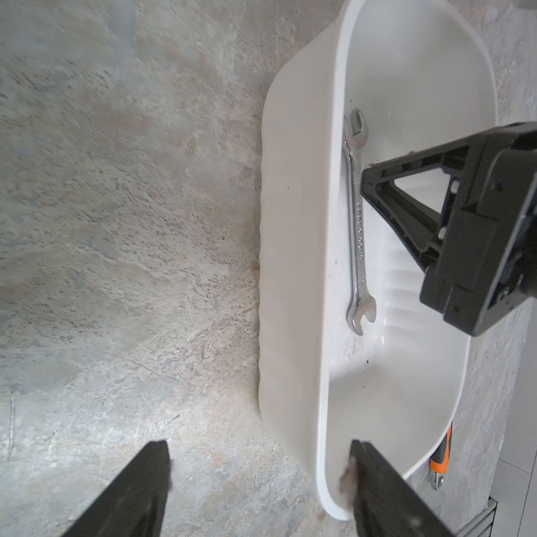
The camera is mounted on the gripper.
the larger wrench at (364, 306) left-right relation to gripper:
right
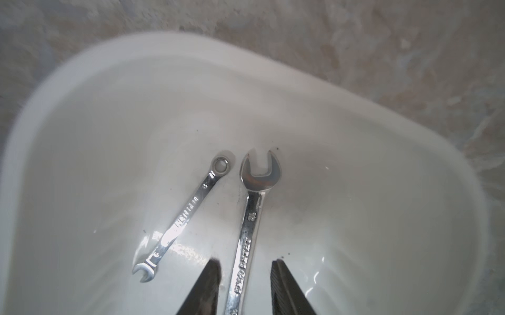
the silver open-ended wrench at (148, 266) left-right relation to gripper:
left
